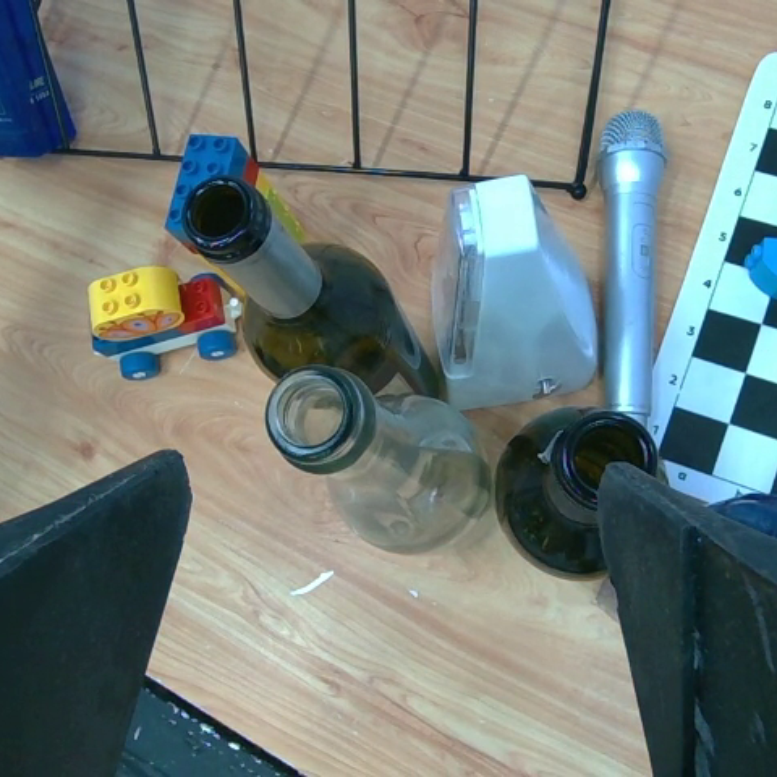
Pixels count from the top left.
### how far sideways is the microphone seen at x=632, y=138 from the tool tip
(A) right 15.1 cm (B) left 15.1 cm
(A) right 15.1 cm

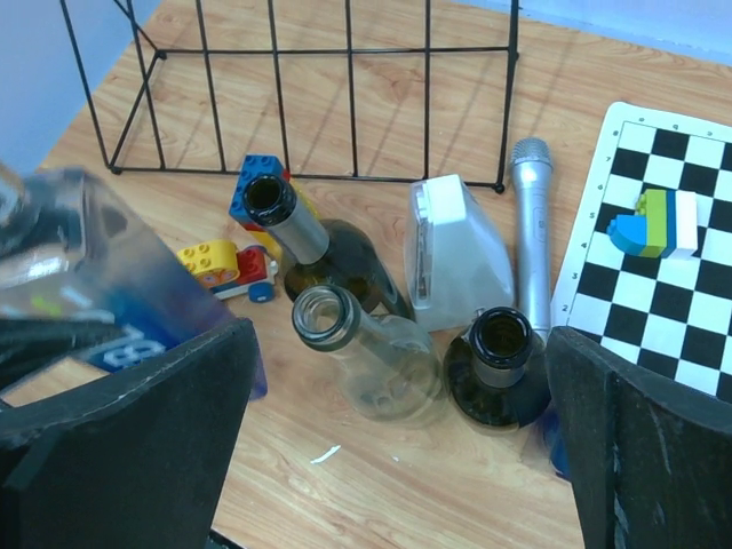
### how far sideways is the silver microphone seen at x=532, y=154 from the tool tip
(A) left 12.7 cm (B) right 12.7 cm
(B) right 12.7 cm

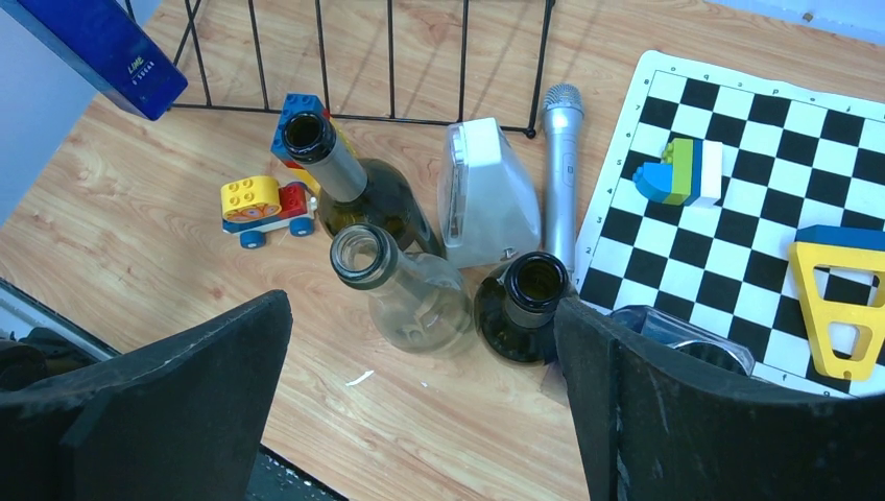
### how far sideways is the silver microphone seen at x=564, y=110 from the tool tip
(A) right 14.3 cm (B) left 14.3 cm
(A) right 14.3 cm

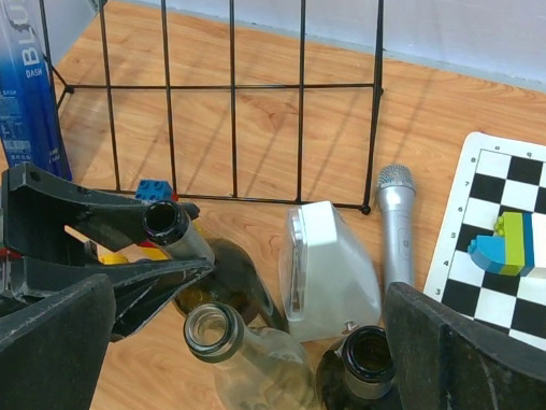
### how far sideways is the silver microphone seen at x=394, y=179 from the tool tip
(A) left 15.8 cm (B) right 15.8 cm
(B) right 15.8 cm

